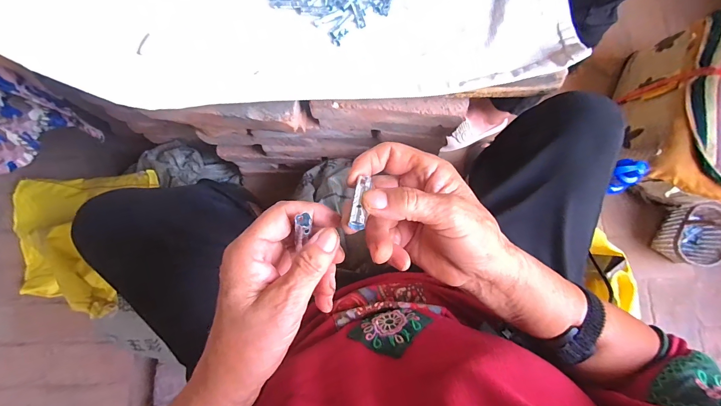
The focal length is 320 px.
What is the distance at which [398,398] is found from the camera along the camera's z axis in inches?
8.95

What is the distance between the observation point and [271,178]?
0.894 m

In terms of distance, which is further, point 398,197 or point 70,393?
point 70,393

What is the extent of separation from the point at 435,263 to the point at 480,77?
293 mm

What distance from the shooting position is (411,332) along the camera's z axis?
28.6 centimetres

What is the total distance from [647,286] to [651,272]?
4.4 centimetres

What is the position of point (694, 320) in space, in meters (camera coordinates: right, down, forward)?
(0.880, 0.309, 0.838)

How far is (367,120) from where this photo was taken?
0.505 m

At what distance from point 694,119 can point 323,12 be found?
2.505ft

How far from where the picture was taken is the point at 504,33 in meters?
0.434

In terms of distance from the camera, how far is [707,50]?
72.4cm

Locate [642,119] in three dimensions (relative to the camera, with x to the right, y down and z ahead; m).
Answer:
(0.696, -0.206, 0.787)

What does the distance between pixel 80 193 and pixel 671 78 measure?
65.56 inches

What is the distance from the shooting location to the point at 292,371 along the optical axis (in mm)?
277

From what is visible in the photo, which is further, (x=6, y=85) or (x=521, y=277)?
(x=6, y=85)

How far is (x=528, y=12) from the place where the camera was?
44.1 centimetres

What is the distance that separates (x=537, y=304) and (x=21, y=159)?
60.9cm

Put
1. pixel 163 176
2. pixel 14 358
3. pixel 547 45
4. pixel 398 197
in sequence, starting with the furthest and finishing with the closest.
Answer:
pixel 14 358 → pixel 163 176 → pixel 547 45 → pixel 398 197

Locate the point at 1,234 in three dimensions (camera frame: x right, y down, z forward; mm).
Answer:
(-1186, 103, 1050)

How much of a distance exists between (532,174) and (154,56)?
510 mm

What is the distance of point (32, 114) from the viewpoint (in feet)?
1.695

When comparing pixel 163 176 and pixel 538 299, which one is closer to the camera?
pixel 538 299

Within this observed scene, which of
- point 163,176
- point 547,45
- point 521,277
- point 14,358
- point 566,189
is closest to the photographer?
point 521,277
